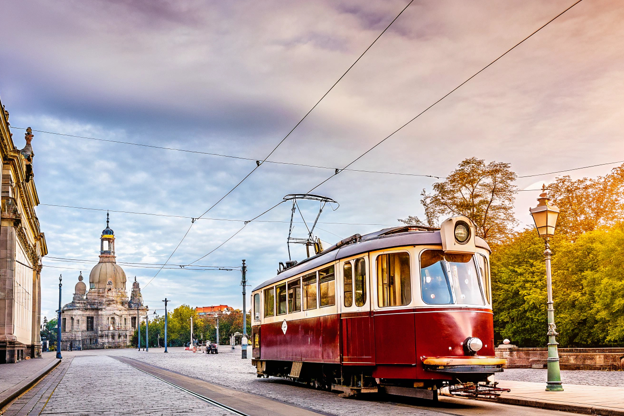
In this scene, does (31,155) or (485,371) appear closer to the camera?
(485,371)

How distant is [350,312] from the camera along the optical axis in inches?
571

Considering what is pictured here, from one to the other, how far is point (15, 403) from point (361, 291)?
7197mm

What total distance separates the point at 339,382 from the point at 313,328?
1496 mm

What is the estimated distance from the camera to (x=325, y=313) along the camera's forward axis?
51.6ft

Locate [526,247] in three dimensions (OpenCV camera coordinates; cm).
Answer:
(1366, 255, 4391)

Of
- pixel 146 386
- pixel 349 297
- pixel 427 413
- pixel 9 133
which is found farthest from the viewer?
pixel 9 133

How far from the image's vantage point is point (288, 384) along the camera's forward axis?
20161mm

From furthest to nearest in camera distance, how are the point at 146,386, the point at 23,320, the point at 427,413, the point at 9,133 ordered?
the point at 23,320
the point at 9,133
the point at 146,386
the point at 427,413

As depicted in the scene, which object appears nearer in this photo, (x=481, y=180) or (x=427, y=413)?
(x=427, y=413)

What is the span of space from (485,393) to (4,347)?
3305cm

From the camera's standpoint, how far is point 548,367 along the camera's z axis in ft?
49.5

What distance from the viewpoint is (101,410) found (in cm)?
1206

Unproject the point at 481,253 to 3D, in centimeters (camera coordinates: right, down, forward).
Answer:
(345, 93, 1400)

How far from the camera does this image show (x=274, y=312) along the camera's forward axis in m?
20.4

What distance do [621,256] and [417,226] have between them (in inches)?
893

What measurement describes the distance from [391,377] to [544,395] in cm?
323

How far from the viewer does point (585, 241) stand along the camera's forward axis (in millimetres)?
38175

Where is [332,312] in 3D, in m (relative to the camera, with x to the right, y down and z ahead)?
(0.46, 2.34, 15.34)

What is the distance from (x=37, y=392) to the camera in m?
16.8

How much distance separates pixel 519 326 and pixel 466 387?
105 ft

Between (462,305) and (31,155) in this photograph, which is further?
(31,155)

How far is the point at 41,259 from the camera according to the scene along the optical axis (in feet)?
233
